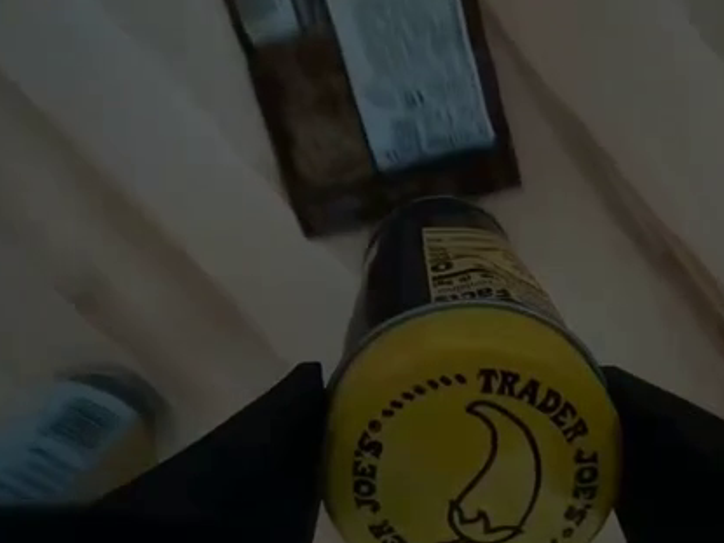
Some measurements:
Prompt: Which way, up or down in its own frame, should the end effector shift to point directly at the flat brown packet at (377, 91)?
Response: You'd move up.

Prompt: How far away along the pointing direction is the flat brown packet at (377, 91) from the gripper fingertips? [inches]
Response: Approximately 3.5 in.

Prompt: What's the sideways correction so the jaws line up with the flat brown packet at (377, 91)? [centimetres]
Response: I'd say 2.2 cm left.

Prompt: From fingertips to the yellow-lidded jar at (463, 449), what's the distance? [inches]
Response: 1.0 in.

